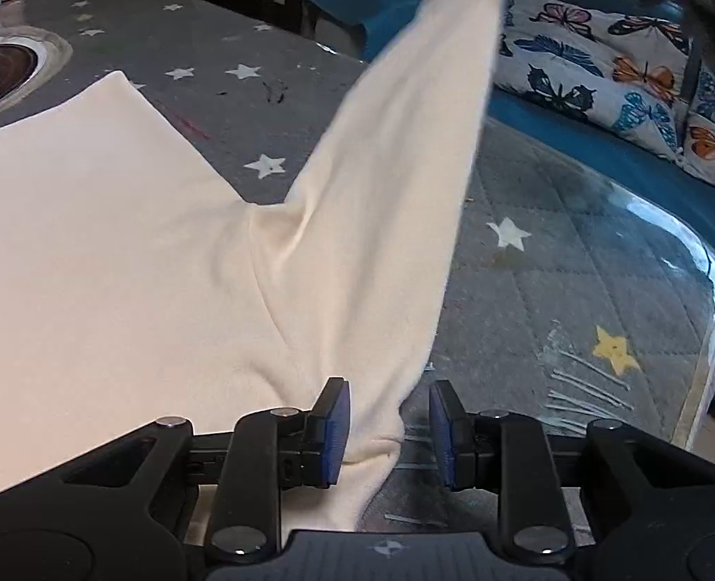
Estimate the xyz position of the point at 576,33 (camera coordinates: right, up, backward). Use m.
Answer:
(0.630, 0.743, -1.272)

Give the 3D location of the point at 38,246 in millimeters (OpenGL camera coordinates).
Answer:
(-148, 18, -207)

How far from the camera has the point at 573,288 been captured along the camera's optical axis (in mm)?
241

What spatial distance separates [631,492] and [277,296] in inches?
6.09

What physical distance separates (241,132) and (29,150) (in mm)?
136

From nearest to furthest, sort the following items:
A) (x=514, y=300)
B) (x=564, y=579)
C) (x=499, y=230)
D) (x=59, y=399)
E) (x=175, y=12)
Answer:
(x=564, y=579) < (x=59, y=399) < (x=514, y=300) < (x=499, y=230) < (x=175, y=12)

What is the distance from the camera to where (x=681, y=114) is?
117.7cm

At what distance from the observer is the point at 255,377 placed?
175 millimetres

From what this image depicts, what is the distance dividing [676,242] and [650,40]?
1.290m

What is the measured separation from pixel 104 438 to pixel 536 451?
0.132 m

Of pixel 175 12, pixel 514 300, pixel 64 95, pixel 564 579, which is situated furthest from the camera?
pixel 175 12

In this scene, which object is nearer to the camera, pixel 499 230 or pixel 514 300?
pixel 514 300

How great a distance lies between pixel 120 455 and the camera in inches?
3.24

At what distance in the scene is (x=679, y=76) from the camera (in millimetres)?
1165

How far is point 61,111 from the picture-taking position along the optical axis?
290 mm

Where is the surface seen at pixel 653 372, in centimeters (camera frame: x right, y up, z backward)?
(13.4, -3.9, -20.6)

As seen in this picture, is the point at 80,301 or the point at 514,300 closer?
the point at 80,301

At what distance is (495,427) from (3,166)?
292 mm

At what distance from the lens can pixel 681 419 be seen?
0.616ft

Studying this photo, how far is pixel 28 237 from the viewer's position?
0.687ft

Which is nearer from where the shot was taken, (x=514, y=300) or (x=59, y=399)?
(x=59, y=399)

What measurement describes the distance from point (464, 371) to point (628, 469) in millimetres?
123

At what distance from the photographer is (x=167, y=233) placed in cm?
22.3
